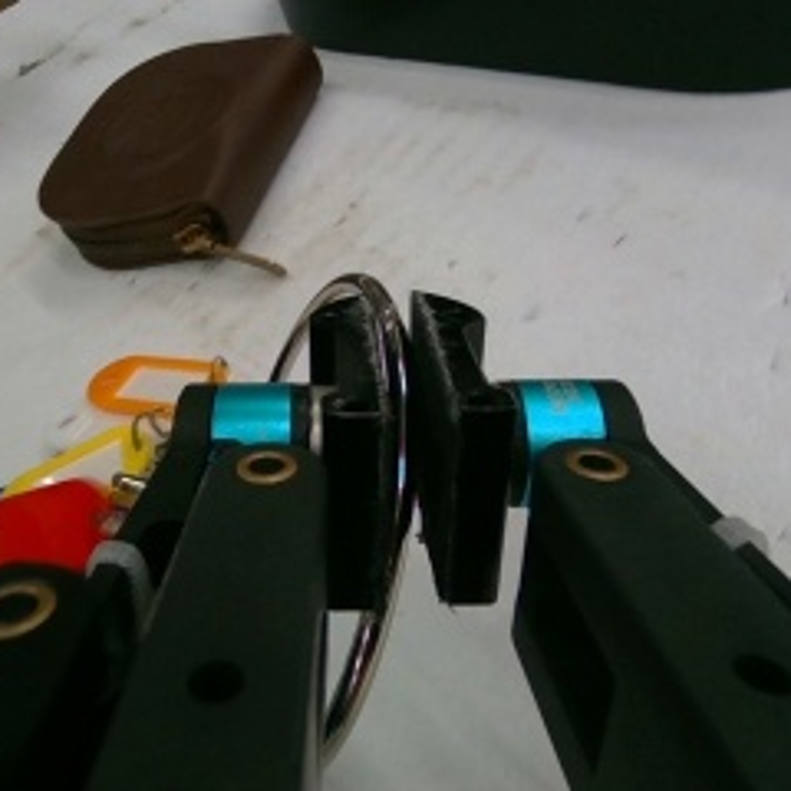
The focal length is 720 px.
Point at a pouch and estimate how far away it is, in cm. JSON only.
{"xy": [166, 166], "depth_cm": 23.6}
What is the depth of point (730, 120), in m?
0.202
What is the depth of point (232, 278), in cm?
23.2
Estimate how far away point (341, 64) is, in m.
0.299
